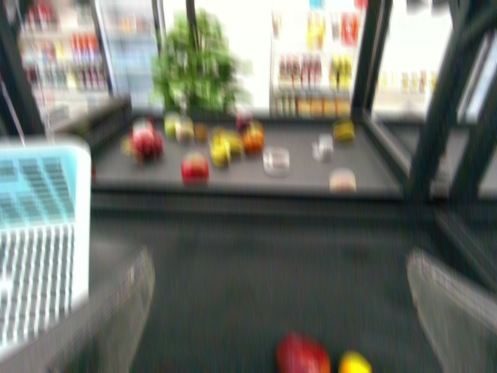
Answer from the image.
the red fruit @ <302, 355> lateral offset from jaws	right 74 mm
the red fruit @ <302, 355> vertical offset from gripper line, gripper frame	down 390 mm
